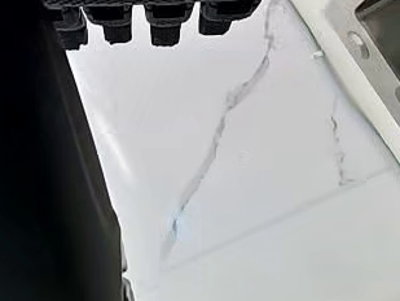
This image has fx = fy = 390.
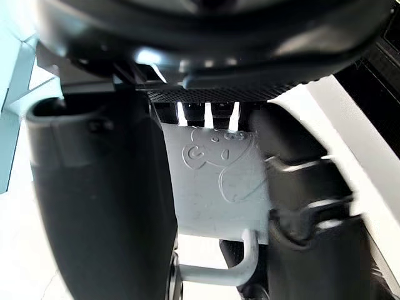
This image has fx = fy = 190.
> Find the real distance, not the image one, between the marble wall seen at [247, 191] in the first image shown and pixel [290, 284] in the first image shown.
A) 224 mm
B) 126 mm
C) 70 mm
B
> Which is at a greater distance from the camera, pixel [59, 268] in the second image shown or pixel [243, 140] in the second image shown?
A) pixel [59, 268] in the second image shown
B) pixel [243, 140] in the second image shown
B
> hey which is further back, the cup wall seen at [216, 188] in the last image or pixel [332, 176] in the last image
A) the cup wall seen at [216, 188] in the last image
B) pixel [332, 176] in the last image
A
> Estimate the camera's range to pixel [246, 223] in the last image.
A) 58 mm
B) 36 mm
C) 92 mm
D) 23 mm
C
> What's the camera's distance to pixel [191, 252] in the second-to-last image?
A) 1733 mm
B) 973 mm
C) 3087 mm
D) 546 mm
D
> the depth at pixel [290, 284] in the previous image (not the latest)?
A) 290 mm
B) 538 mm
B
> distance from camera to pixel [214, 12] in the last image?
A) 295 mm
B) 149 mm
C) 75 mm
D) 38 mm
D
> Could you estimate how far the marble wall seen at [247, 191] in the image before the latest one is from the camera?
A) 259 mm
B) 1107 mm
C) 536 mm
C
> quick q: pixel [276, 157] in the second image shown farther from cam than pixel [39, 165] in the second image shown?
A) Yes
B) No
A
